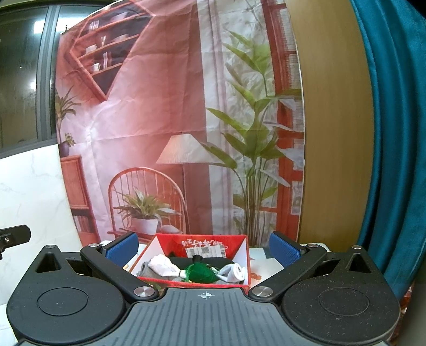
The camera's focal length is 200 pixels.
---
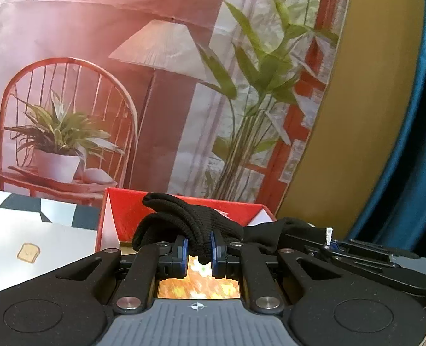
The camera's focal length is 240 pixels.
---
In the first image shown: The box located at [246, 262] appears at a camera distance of 490 millimetres.
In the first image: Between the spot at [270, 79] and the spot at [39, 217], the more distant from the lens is the spot at [39, 217].
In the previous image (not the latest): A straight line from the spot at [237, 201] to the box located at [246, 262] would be 377 millimetres long.
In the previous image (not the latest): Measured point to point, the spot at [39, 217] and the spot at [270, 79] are 1543 millimetres apart.
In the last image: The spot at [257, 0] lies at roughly 491 millimetres from the camera.
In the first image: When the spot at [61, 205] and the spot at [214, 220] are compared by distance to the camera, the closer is the spot at [214, 220].
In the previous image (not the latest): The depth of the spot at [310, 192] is 776 millimetres.
